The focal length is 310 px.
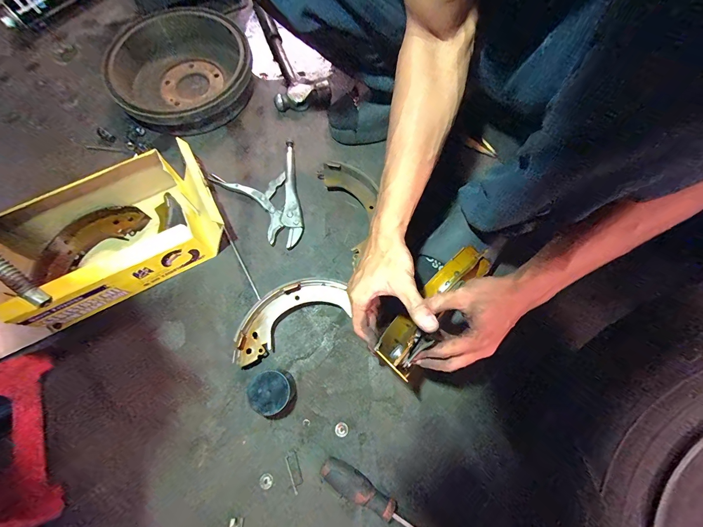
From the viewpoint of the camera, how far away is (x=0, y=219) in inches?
19.43

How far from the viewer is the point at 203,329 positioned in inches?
21.12

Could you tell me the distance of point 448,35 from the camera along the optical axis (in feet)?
1.138

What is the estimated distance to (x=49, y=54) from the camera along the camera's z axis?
72.5cm

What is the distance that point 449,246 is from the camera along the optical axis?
50.9cm

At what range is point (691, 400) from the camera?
299mm

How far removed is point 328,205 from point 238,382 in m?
0.352

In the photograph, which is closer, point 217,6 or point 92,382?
point 92,382

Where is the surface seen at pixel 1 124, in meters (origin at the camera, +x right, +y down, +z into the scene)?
(-0.744, -0.295, 0.664)

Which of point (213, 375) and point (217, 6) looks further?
point (217, 6)

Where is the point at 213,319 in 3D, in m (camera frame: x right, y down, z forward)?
(-0.241, 0.097, 0.544)

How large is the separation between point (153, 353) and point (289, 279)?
0.837ft

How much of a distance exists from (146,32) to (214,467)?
36.82 inches

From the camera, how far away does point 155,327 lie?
1.766 ft

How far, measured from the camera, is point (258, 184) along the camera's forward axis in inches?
24.33

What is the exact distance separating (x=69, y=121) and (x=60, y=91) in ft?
0.313

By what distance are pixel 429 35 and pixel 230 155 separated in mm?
464

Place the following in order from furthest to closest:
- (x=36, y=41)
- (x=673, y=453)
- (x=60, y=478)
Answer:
(x=36, y=41) > (x=60, y=478) > (x=673, y=453)

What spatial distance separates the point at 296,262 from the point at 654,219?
487mm

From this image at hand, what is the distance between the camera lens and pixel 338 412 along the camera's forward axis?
0.492m

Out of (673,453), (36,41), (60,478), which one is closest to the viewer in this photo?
(673,453)

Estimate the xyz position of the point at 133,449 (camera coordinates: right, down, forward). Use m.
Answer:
(-0.330, 0.281, 0.472)

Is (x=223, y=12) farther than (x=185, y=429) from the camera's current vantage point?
Yes
